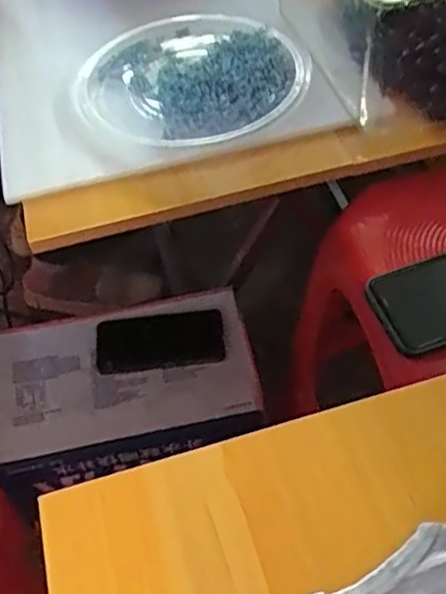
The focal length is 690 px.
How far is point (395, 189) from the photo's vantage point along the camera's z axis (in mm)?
675

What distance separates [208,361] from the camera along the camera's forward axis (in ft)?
2.885

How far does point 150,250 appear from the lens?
3.870 feet

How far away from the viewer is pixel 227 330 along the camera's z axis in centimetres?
89.2

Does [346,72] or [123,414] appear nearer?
[346,72]

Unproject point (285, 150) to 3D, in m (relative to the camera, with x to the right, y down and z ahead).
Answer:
(0.060, -0.140, 0.653)

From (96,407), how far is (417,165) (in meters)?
0.468

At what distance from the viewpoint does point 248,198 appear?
0.621 m

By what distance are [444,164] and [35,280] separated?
71.2 cm

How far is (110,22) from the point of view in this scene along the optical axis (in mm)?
920

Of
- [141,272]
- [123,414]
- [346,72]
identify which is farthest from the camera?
[141,272]

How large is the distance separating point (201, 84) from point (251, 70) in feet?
0.171

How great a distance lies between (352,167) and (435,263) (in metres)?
0.132

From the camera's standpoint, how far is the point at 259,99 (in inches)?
26.28

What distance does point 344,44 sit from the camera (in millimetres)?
715

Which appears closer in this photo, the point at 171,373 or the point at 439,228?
the point at 439,228

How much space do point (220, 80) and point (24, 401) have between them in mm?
457

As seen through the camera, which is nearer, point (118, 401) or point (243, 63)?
point (243, 63)

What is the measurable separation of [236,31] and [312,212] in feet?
0.847

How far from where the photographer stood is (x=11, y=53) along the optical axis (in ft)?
2.692

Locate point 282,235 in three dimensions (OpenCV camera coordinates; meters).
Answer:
(0.082, -0.085, 0.941)

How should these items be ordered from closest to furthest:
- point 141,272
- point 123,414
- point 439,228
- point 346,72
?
point 439,228
point 346,72
point 123,414
point 141,272

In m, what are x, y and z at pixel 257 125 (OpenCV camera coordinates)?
(0.032, -0.162, 0.644)
